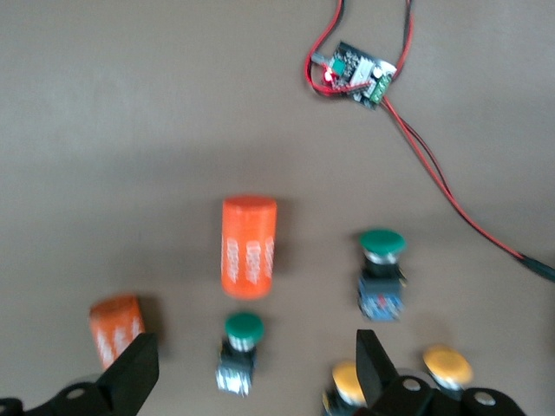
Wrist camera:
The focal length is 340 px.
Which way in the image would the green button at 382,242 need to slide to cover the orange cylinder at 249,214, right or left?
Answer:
left
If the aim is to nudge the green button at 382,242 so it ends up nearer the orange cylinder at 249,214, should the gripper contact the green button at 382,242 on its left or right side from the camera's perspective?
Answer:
right
